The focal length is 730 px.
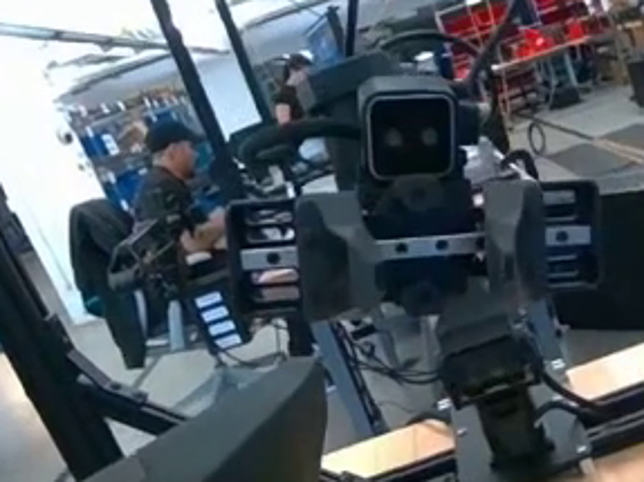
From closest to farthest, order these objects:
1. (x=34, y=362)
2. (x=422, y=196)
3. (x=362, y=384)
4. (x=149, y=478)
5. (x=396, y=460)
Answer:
1. (x=149, y=478)
2. (x=422, y=196)
3. (x=34, y=362)
4. (x=396, y=460)
5. (x=362, y=384)

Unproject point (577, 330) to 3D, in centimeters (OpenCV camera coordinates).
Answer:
(101.4, 35.6, 274.9)

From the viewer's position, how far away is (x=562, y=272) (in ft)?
1.202

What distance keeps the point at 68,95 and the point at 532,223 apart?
535.2 cm

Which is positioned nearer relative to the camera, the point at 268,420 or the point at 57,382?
the point at 268,420

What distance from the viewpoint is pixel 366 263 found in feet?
1.088

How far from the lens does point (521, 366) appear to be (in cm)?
61.6

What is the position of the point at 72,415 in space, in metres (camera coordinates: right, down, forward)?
(-0.206, 0.150, 0.666)

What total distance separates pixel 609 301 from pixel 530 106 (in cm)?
370.6

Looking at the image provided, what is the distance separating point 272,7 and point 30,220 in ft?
7.082

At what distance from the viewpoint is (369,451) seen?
80.7 centimetres

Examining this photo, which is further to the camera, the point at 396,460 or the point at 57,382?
the point at 396,460

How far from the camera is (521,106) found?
602.8cm

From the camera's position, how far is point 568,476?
2.048ft

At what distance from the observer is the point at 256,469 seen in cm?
8.0

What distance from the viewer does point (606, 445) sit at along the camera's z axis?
62.6 cm

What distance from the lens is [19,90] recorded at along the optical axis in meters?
5.096

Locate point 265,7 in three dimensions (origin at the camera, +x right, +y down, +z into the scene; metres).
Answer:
(-0.362, -1.636, 5.306)

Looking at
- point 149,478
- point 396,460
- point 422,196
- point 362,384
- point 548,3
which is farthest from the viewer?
point 548,3

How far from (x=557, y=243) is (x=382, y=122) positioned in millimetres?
111

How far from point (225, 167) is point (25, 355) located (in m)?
1.537

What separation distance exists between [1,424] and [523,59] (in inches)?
173.08
